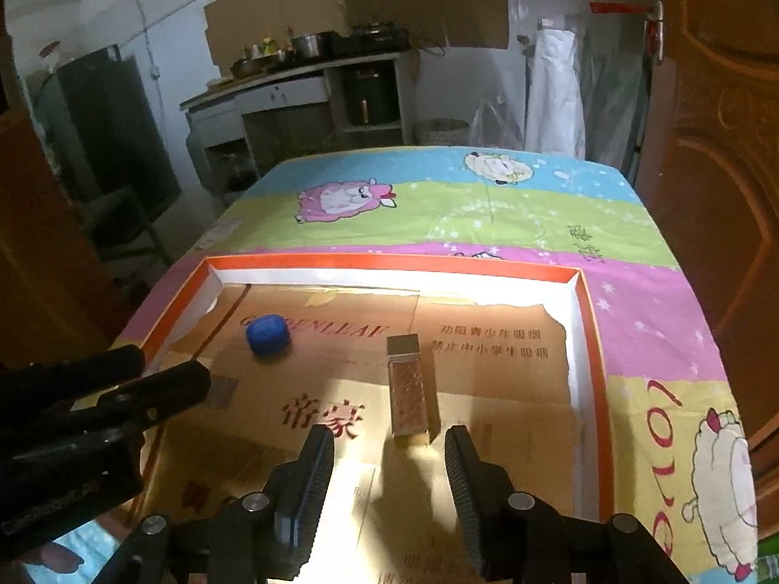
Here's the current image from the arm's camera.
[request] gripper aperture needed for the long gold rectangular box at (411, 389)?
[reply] 1.7 centimetres
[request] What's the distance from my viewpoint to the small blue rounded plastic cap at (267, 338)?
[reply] 22.3 centimetres
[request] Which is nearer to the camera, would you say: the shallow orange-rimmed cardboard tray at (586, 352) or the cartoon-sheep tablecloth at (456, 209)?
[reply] the shallow orange-rimmed cardboard tray
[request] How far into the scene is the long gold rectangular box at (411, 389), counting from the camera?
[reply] 17.6 centimetres
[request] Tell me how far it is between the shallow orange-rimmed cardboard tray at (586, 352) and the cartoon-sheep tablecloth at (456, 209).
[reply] 20.7 centimetres
